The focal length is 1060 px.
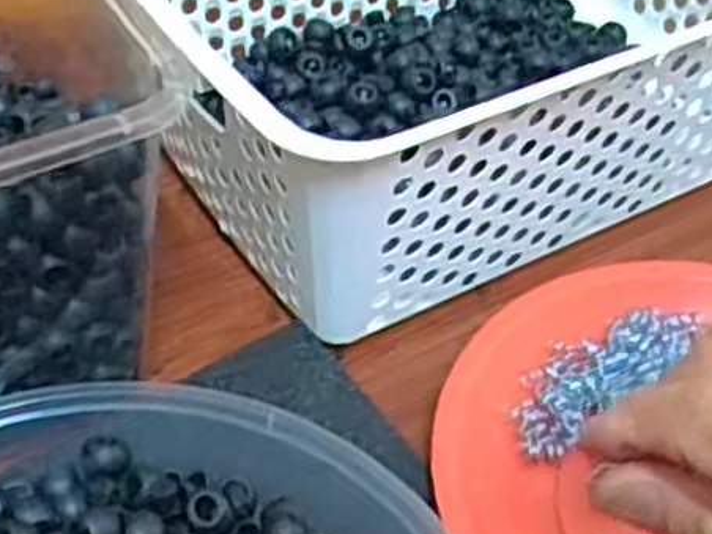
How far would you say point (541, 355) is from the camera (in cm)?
39.6

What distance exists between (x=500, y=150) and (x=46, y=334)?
16.5 centimetres

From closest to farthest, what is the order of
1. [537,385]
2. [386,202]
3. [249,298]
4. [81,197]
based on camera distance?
[81,197]
[386,202]
[537,385]
[249,298]

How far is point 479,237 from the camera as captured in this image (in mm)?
406

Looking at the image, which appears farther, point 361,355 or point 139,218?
point 361,355

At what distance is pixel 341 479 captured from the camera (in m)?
0.332

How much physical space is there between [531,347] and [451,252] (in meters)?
0.047

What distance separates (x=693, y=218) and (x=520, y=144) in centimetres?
13.7

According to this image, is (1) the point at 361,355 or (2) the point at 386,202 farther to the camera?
(1) the point at 361,355

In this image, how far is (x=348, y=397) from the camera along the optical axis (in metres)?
0.389

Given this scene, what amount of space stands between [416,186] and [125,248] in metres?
0.098

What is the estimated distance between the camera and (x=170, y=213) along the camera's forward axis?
1.532 ft

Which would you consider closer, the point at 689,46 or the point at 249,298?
the point at 689,46

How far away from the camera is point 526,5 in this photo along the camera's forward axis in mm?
571

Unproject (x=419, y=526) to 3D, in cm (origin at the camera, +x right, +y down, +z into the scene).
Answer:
(1.9, 7.8, 31.5)

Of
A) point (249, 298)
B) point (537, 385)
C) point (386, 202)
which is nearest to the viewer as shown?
point (386, 202)

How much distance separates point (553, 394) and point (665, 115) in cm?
12.3

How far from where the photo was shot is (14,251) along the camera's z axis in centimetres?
30.7

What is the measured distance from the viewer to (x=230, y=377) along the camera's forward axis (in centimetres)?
39.5

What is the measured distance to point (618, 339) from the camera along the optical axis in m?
0.402

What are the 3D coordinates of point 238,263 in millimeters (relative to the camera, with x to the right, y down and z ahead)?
(-49, -1, 445)

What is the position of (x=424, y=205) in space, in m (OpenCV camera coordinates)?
(0.024, -0.021, 0.367)
